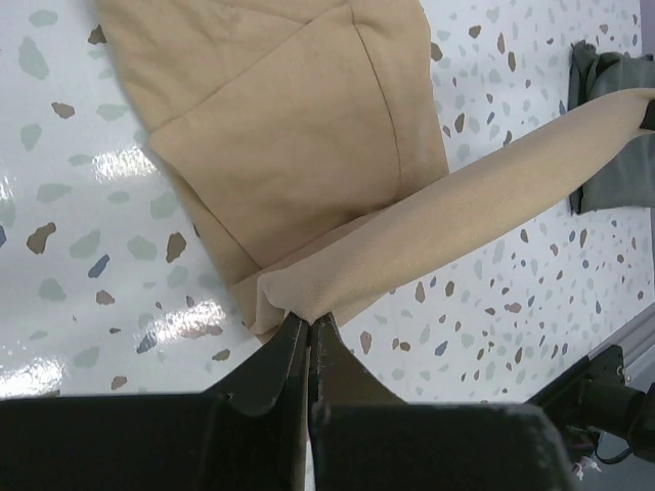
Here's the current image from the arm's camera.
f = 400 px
Operator: What distance is the spot at 532,264 from the camera at? Use a full sentence.
Robot: From the lens, the spot at 532,264 is about 464 mm away.
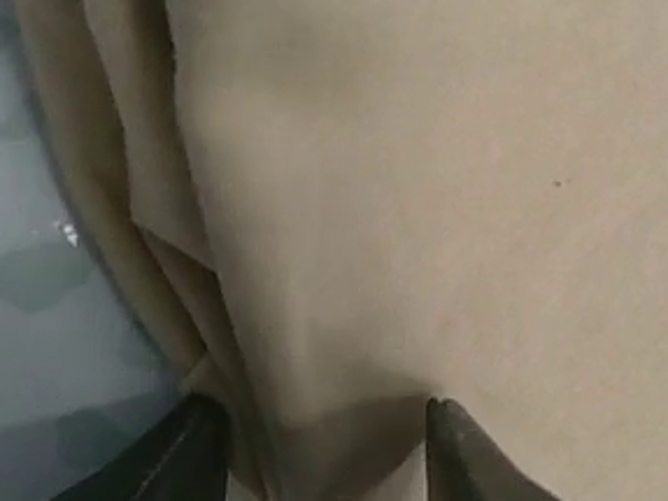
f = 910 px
Operator: What distance is the spot at 347,54 from the camera at? Use a full sentence.
Robot: From the lens, the spot at 347,54 is about 121 mm away.
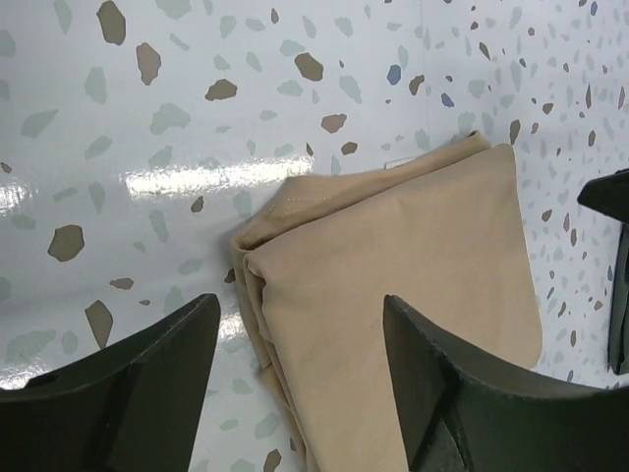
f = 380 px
Operator: What distance is the spot at 428,299 from the camera at? Use a full sentence.
Robot: From the lens, the spot at 428,299 is about 283 mm away.
